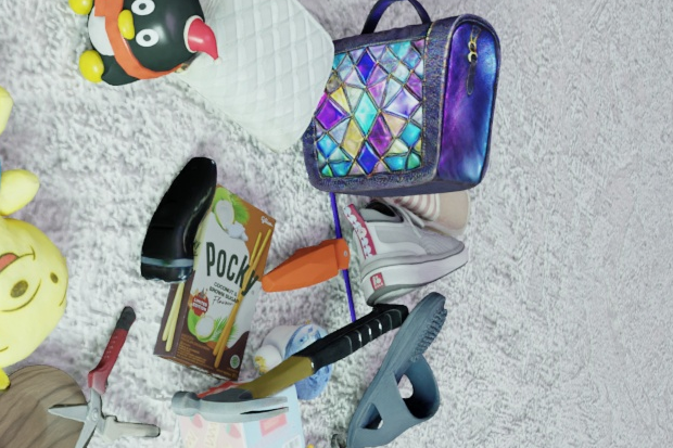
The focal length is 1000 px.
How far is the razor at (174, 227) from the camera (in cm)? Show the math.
Opposite edges: (198, 156), (162, 281)
Physical size parallel to the image plane ≈ 13.0 cm
Size in the image = √((198 − 162)² + (281 − 156)²) = 130 px
Distance from the camera = focal length × physical size / size in the image = 1000 × 13.0 / 130 = 100.0 cm
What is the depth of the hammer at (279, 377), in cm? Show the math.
Opposite edges: (176, 413), (409, 311)
Physical size parallel to the image plane ≈ 27.4 cm
Size in the image = √((409 − 176)² + (413 − 311)²) = 254 px
Distance from the camera = focal length × physical size / size in the image = 1000 × 27.4 / 254 = 107.9 cm
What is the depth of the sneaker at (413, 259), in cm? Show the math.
Opposite edges: (350, 252), (467, 252)
Physical size parallel to the image plane ≈ 15.2 cm
Size in the image = 467 − 350 = 117 px
Distance from the camera = focal length × physical size / size in the image = 1000 × 15.2 / 117 = 129.9 cm
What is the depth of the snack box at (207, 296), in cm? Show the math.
Opposite edges: (238, 196), (195, 369)
Physical size parallel to the image plane ≈ 18.9 cm
Size in the image = √((238 − 195)² + (369 − 196)²) = 178 px
Distance from the camera = focal length × physical size / size in the image = 1000 × 18.9 / 178 = 106.2 cm
